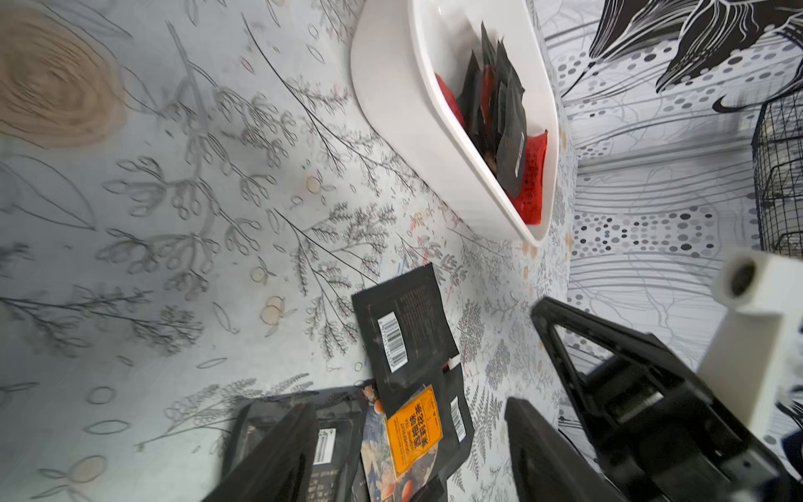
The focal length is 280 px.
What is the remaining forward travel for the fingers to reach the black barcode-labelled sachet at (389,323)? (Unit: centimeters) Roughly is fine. 10 cm
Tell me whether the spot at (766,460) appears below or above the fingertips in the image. below
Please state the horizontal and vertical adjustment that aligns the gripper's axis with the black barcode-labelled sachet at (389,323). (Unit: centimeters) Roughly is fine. left 1 cm and down 4 cm
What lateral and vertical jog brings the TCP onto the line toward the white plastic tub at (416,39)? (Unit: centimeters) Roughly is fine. right 0 cm and up 11 cm
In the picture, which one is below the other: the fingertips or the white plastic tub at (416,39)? the fingertips
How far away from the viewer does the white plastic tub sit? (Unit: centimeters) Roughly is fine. 13 cm
